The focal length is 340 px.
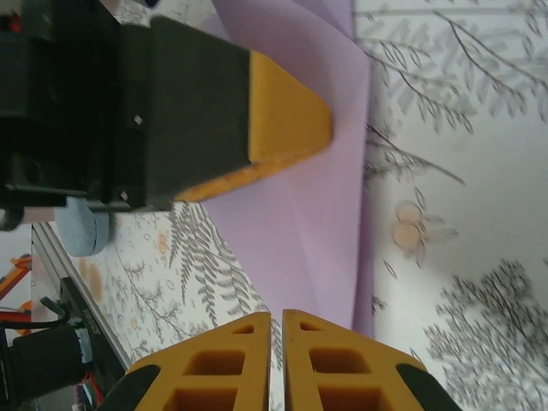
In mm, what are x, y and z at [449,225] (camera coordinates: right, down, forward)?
(55, 7, 106)

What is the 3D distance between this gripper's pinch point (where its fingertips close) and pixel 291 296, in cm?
6.4

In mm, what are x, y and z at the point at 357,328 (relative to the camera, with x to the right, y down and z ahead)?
(33, 49, 132)

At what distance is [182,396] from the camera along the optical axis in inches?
2.35

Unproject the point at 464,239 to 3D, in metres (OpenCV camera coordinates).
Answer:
(0.059, 0.011, 0.103)

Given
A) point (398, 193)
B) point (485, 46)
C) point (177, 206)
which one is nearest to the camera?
point (485, 46)

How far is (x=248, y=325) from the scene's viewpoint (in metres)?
0.081

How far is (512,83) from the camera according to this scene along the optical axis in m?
0.092

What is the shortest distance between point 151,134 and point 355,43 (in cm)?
8.1

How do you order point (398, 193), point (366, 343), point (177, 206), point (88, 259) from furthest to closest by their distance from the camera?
point (88, 259) → point (177, 206) → point (398, 193) → point (366, 343)

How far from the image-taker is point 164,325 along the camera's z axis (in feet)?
0.814

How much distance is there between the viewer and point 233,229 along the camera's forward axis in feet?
0.601

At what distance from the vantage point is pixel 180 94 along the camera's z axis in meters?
0.105

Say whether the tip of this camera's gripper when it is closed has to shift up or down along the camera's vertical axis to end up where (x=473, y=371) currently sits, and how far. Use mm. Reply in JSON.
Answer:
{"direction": "down", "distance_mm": 18}

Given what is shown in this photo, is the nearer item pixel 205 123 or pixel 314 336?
pixel 314 336

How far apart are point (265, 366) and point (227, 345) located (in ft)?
0.037

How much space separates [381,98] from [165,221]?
17.1 centimetres

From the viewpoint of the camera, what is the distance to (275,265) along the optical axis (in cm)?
16.2

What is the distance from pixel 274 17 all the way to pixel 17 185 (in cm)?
12.3

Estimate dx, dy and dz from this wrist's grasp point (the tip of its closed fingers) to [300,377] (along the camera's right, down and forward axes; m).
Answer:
(0.004, -0.003, -0.033)

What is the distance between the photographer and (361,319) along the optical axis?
131mm

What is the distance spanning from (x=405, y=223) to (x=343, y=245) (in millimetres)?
27

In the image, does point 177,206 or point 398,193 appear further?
point 177,206

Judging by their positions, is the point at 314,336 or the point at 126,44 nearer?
the point at 314,336

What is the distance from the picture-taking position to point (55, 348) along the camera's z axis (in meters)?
0.328

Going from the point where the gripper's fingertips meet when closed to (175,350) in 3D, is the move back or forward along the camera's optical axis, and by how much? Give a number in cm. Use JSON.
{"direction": "back", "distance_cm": 2.4}

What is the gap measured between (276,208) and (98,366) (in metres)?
0.295
